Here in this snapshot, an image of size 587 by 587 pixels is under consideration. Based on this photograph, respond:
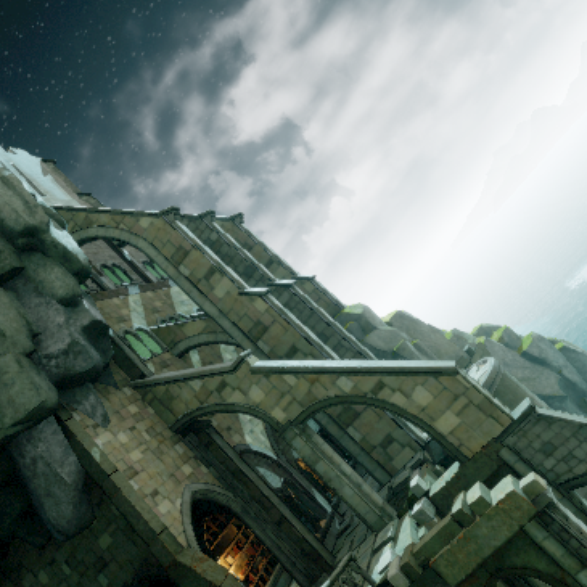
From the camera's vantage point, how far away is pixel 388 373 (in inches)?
724

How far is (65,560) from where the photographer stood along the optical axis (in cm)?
1833

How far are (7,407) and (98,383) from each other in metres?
4.09

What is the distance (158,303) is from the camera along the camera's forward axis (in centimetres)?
2863

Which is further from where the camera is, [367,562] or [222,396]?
[222,396]

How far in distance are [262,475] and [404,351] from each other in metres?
10.4

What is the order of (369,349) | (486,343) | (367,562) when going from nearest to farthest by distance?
(367,562)
(369,349)
(486,343)

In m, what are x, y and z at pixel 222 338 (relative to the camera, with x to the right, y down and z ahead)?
(-3.50, 2.05, 24.72)

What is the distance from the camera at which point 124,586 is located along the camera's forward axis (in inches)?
696

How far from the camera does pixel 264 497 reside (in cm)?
2054

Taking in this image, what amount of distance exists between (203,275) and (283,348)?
5.16 m

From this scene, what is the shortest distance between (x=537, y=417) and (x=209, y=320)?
14.1 m

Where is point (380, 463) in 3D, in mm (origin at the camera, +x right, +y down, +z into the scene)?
(3510, 7072, 23249)

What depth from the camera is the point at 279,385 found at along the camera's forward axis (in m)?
19.6

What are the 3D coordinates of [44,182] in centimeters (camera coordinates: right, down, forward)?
(-1757, -780, 3391)

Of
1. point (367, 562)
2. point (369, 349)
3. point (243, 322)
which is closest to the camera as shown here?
point (367, 562)

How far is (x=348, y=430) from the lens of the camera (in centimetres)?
2348

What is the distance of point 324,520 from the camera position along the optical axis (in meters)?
23.7

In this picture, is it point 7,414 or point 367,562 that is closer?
point 7,414

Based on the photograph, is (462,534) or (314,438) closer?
(462,534)

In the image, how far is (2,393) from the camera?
16.5 meters

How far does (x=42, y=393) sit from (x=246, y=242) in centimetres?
1824

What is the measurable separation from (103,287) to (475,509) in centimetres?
1978
